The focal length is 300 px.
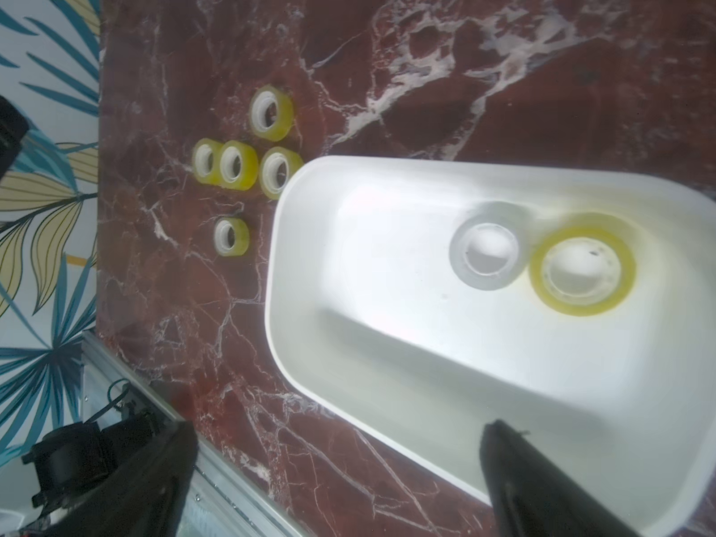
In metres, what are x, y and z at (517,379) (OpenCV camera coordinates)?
(0.108, 0.070, 0.216)

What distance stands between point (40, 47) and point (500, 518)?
0.801 meters

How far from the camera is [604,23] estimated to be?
0.183 meters

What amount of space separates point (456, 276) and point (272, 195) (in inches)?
7.29

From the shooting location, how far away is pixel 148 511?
0.073 meters

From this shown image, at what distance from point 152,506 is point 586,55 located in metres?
0.280

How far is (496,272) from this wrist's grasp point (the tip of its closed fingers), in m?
0.151

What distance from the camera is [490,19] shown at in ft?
0.685

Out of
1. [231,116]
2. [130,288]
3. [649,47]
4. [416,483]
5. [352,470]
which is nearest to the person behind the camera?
[649,47]

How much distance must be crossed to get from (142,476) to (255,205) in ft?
0.962

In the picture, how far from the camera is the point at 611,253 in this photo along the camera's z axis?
0.175 m

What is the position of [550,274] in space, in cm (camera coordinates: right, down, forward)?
(11.6, 0.3, 19.4)

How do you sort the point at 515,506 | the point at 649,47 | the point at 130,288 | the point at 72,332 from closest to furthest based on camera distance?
1. the point at 515,506
2. the point at 649,47
3. the point at 130,288
4. the point at 72,332

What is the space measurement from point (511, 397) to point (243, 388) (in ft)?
0.958

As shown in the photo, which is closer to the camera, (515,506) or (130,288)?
(515,506)

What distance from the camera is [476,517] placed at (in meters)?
0.241

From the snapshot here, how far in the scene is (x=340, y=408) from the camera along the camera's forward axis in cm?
21.4

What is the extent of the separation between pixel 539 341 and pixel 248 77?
1.169 feet

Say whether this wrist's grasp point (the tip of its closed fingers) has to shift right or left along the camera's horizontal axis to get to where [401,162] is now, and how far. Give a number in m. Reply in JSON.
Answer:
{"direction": "right", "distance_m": 0.031}

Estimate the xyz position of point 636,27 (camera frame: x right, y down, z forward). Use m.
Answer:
(0.153, -0.124, 0.177)

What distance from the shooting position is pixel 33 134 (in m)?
0.479

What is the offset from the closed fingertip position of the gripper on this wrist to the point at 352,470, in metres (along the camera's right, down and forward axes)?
(0.001, 0.133, 0.199)

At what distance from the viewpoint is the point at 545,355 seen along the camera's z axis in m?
0.207

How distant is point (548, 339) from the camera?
206 mm

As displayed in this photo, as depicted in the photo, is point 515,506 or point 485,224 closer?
point 515,506

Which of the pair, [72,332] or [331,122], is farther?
[72,332]

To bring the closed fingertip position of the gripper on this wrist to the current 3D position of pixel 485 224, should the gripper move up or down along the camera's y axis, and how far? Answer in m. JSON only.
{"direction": "up", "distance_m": 0.077}
